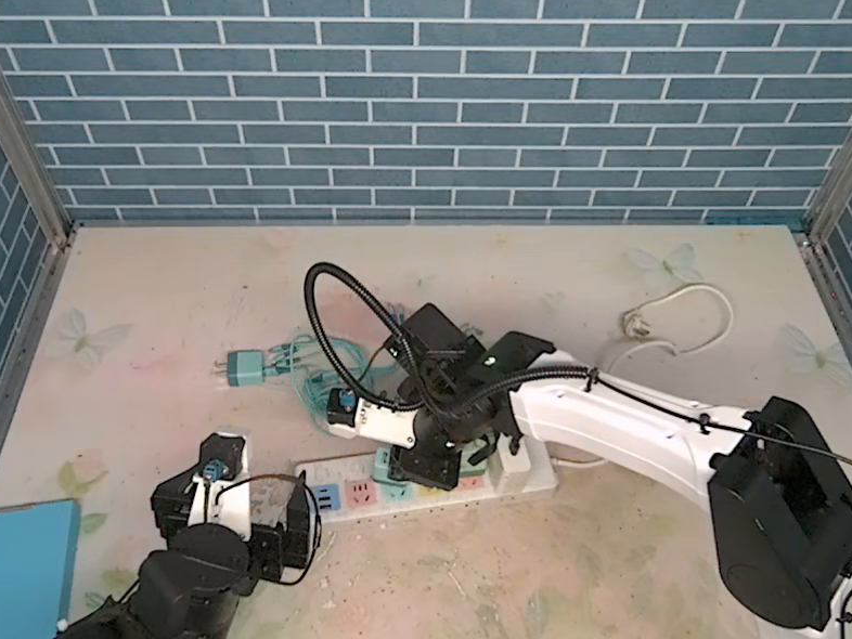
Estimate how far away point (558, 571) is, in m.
0.895
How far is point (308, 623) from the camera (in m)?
0.859
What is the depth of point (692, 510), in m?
0.943
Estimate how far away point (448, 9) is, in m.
1.002
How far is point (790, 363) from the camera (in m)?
1.084
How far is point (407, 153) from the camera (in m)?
1.178
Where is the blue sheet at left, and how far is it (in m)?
(4, 587), 0.850 m
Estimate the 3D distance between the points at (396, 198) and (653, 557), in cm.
63.6
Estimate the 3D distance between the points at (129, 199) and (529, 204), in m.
0.627
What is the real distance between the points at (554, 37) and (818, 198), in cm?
53.1
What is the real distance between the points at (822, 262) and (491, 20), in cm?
67.7
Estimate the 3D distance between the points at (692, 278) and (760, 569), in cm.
72.2
